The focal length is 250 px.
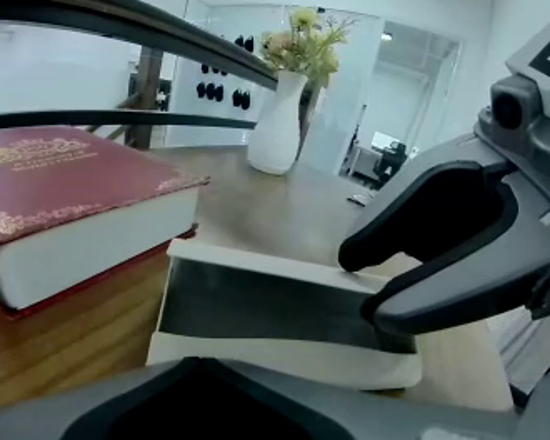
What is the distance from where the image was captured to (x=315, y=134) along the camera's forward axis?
10.598ft

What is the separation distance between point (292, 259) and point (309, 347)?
117mm

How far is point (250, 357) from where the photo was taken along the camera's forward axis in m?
0.116

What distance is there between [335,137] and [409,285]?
3322 millimetres

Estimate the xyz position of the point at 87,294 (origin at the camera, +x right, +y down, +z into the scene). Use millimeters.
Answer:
(-109, 44, 117)

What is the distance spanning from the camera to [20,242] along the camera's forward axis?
0.244 feet

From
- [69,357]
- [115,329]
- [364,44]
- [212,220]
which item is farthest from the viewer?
[364,44]

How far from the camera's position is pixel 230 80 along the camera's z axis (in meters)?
3.429

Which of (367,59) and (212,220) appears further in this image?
(367,59)

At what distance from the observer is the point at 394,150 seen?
5.075 meters

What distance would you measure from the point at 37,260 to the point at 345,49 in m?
3.559

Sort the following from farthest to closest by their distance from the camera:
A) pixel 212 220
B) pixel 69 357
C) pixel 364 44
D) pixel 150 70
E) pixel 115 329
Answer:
pixel 364 44
pixel 150 70
pixel 212 220
pixel 115 329
pixel 69 357

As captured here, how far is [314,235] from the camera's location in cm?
31.1

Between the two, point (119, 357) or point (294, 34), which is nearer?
point (119, 357)

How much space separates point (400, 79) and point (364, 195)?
5114 mm

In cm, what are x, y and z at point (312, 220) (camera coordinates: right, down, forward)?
(5.1, 0.1, 35.2)

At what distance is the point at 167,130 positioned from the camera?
334.0 centimetres

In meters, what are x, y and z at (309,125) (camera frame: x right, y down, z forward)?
(0.216, -0.556, 1.512)

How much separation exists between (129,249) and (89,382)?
93 mm

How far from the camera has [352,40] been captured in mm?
2766

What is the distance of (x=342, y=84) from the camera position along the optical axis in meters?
2.965

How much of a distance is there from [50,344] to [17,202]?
83 mm

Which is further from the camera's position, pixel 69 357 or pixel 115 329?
pixel 115 329
